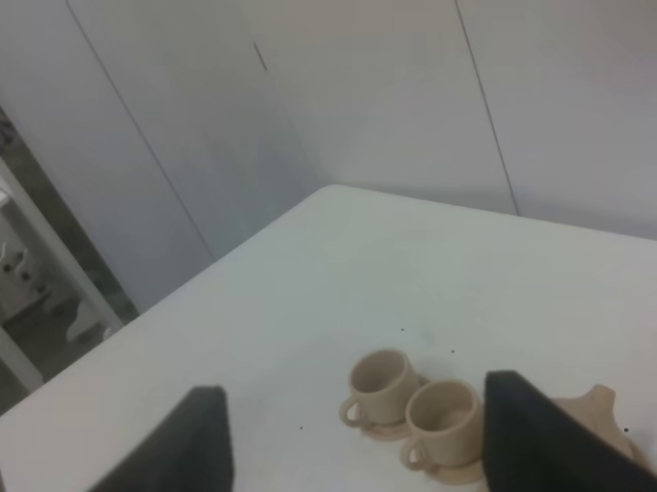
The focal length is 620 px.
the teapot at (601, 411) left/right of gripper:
right
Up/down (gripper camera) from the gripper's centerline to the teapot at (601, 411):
down
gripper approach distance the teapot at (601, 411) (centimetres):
25.6
